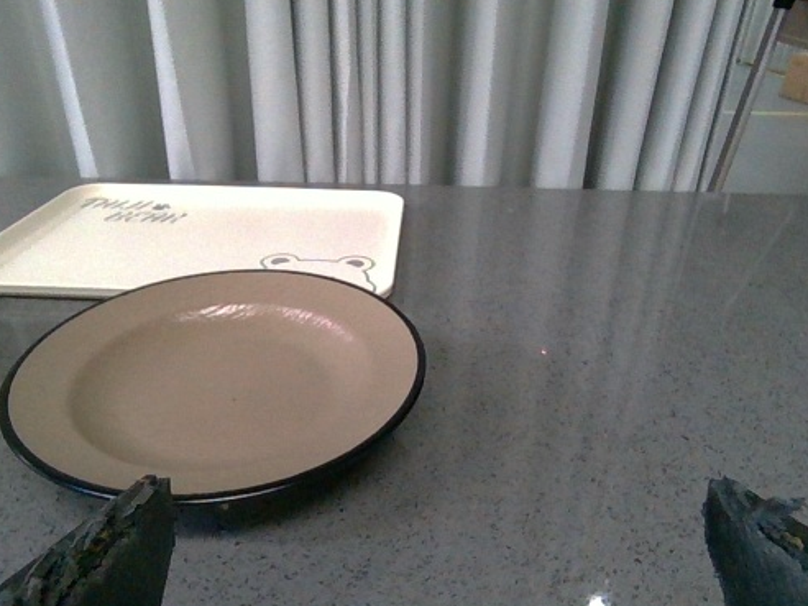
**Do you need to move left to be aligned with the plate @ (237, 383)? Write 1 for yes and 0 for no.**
1

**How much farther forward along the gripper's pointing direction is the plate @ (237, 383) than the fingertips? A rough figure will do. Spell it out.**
Twenty-five centimetres

